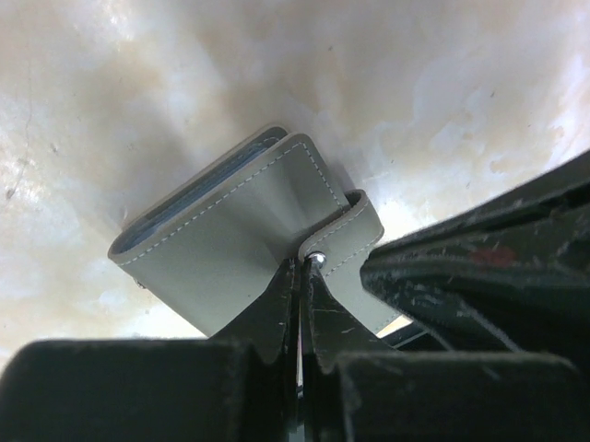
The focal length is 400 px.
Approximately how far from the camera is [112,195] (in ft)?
0.448

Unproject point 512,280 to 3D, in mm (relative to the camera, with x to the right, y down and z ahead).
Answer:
(40, 11, 73)

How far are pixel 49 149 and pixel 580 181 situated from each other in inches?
5.53

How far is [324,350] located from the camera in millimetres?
70

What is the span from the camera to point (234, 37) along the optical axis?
0.397ft

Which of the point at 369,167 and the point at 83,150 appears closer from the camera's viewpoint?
the point at 83,150

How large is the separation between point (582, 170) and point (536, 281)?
26 millimetres

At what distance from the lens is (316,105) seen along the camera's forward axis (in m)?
0.139

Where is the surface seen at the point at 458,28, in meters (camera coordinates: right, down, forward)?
(0.057, -0.067, 0.137)

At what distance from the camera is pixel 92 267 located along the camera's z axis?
0.149m

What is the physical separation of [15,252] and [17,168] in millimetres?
32

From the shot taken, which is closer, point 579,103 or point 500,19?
point 500,19

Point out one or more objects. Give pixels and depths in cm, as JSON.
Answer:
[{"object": "flat grey stitched wallet", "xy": [219, 234], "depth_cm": 13.5}]

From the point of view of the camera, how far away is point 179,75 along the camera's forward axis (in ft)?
0.402

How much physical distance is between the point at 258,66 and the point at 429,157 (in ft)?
0.258

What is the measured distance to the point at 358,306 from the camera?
17.4 cm

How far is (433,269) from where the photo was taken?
0.319 feet

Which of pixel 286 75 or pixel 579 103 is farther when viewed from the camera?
pixel 579 103
